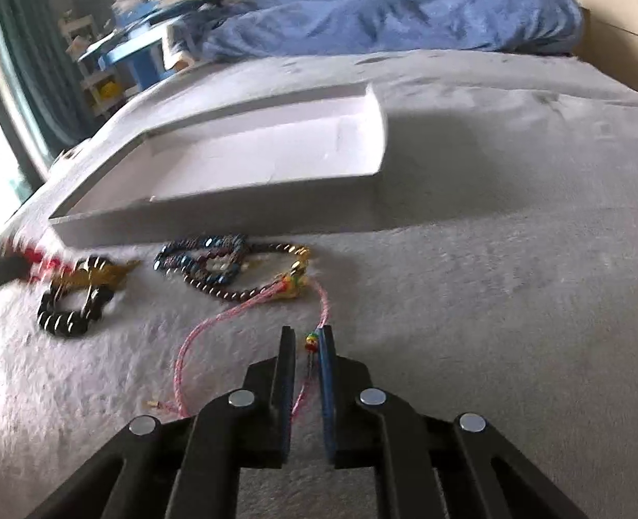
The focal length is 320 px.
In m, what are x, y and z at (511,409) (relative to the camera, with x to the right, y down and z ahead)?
(0.072, 0.055, 0.093)

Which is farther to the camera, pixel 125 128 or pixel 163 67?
pixel 163 67

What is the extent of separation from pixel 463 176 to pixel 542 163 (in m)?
0.08

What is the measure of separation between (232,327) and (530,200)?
0.643 feet

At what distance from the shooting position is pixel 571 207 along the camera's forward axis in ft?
0.53

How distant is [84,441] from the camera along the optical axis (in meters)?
0.10

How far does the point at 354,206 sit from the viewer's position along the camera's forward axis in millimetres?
167

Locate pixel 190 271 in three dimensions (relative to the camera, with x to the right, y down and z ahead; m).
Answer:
(-0.075, 0.007, 0.175)

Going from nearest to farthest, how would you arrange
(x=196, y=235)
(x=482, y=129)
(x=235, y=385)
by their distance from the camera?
(x=235, y=385) → (x=196, y=235) → (x=482, y=129)

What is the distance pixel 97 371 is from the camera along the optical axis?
0.13m

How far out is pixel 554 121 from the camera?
0.841 ft

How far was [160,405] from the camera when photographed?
11.7 cm

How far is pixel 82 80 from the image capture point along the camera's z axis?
1.43 meters

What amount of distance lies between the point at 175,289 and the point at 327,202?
0.10m

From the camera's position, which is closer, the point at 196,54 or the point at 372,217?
the point at 372,217

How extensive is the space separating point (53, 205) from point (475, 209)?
1.701 feet

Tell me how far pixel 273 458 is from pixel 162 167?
1.122 feet

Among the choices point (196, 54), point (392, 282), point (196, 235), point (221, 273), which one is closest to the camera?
point (392, 282)

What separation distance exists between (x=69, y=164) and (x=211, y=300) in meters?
0.56

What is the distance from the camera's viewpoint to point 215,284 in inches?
6.54

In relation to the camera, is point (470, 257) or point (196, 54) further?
point (196, 54)

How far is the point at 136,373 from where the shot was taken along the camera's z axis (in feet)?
0.43

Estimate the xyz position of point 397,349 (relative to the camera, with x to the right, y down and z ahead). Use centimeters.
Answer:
(3.2, 3.6, 12.3)
